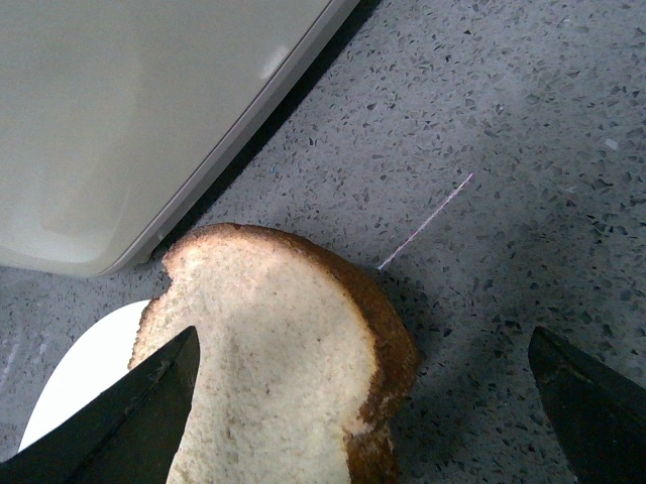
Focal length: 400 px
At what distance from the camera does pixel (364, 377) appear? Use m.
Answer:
0.090 meters
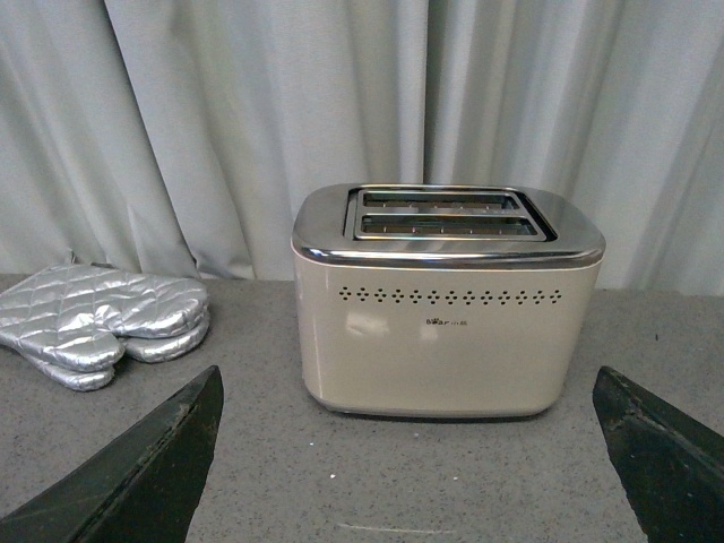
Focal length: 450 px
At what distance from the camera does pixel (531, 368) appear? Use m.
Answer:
0.385 meters
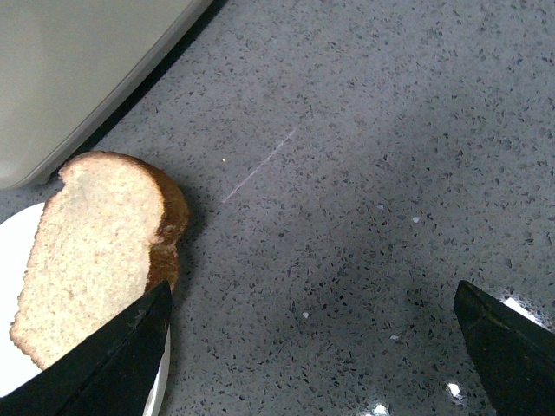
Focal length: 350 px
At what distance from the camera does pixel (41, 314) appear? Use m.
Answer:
0.205 meters
